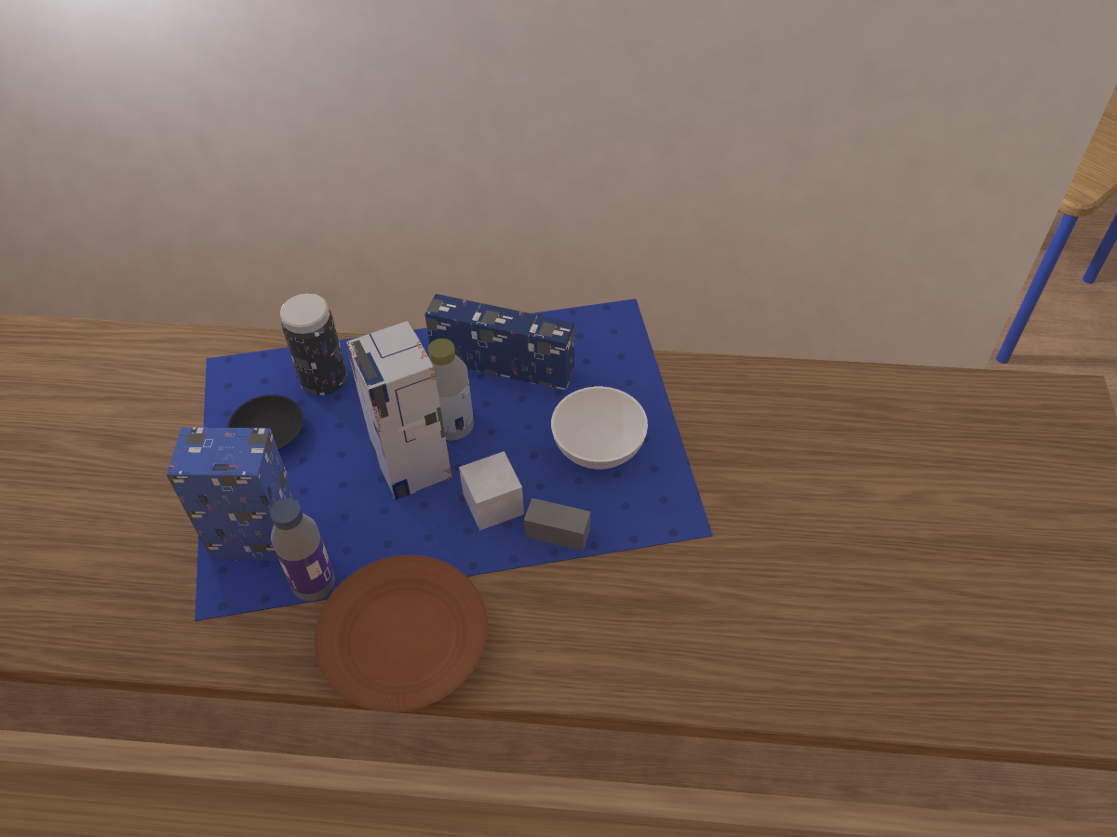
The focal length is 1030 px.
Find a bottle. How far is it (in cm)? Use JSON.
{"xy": [301, 551], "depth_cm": 105.5}
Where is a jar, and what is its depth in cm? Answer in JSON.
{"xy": [314, 344], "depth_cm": 123.6}
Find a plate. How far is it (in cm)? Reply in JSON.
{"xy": [400, 633], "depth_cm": 110.0}
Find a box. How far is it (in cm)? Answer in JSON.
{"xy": [401, 408], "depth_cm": 109.9}
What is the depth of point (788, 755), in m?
1.798
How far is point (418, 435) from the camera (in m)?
1.144
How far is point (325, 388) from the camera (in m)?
1.299
